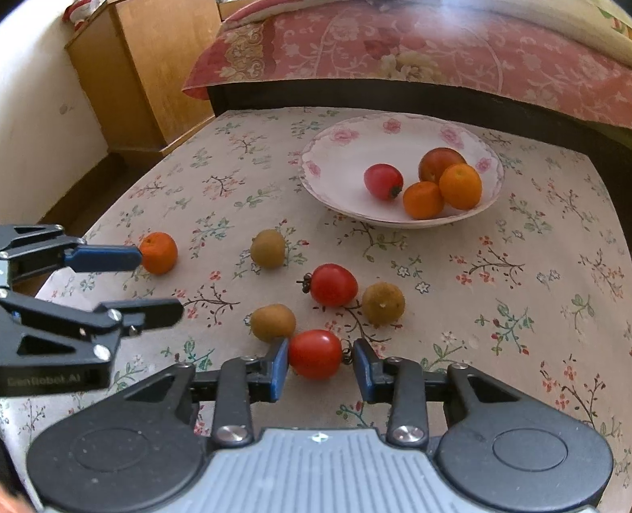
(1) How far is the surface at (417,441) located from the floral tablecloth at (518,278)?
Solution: approx 18.1 centimeters
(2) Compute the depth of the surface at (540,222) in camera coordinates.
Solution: The camera is 20.9 centimeters from the surface at (540,222).
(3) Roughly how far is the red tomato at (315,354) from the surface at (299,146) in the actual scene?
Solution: Just about 27.8 centimeters.
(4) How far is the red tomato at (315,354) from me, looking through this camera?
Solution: About 13.1 centimeters.
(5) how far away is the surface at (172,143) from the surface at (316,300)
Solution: Just about 81.8 centimeters.
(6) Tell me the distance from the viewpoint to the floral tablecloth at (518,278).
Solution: The depth is 18.2 centimeters.
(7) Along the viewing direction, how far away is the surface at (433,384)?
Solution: I'd estimate 8.6 centimeters.
